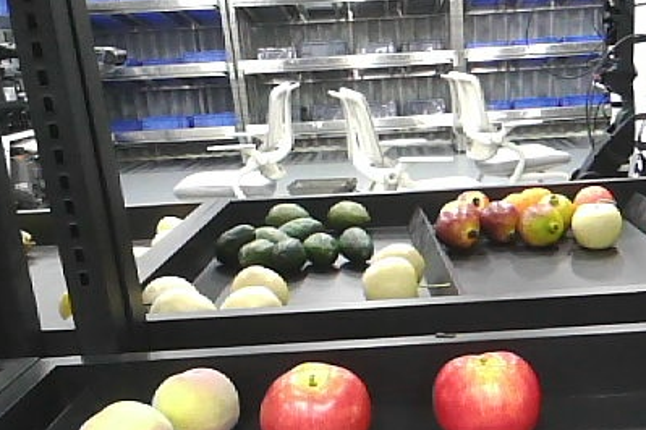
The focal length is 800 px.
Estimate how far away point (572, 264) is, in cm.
127.9
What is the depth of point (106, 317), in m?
0.830
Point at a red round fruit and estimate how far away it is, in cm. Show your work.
Location: (314, 409)
Endpoints: (259, 416), (371, 416)
Apparent span = 371 − 259 = 112 px
Actual span ≈ 9.7 cm
Depth = focal length × actual span ÷ apparent span = 800 × 9.7 ÷ 112 = 69.3 cm
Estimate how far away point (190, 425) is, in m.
0.741
